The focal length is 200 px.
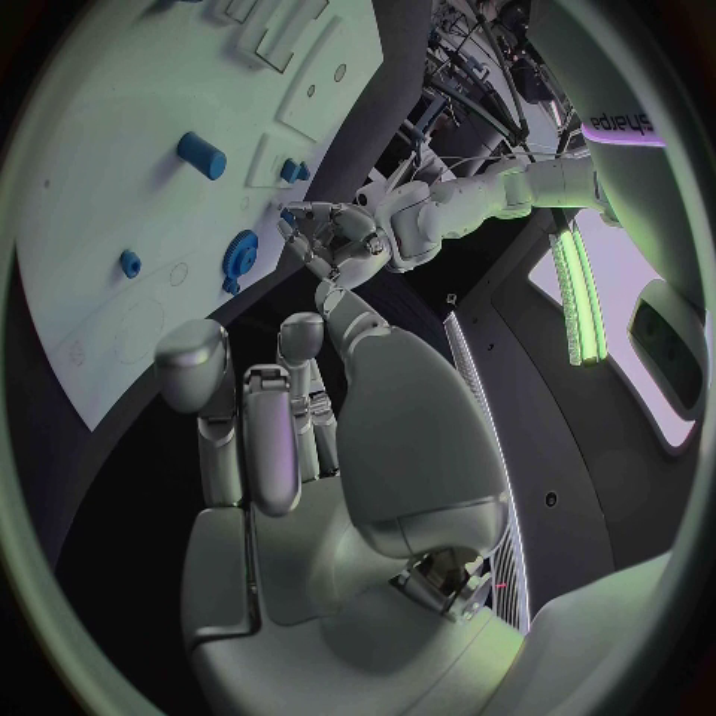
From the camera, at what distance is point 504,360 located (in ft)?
5.339

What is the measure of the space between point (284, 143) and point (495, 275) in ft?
9.720

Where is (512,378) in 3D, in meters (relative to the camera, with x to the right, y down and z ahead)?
(1.425, 0.151, 1.474)

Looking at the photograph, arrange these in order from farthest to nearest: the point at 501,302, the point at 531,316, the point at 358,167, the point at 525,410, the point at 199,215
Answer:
the point at 501,302 → the point at 531,316 → the point at 525,410 → the point at 358,167 → the point at 199,215

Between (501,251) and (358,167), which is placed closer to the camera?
(358,167)

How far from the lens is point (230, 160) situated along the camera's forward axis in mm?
136

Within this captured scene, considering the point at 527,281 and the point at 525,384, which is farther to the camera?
the point at 527,281

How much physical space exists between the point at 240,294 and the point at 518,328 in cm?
227.5

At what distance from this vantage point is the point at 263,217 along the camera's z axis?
10.06 inches

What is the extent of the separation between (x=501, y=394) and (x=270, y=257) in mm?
1919

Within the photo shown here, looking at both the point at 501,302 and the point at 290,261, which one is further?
the point at 501,302

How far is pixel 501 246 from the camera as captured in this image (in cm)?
226.3

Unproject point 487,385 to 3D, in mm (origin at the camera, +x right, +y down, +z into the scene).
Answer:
(1283, 219, 1682)

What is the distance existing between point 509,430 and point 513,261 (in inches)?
73.22

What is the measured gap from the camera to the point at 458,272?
2.521 metres

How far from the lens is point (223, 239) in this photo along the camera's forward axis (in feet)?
0.665

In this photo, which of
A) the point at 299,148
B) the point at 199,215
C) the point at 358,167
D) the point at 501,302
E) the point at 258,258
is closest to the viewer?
the point at 199,215

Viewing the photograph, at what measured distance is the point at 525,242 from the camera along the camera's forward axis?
1.960 m

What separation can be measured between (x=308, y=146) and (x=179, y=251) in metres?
0.205

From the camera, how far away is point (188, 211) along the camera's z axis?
12.9 cm

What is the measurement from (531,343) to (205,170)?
2201 mm

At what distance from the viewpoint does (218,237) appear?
7.59 inches

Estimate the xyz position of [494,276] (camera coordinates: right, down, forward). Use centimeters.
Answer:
(191.1, -87.2, 225.9)
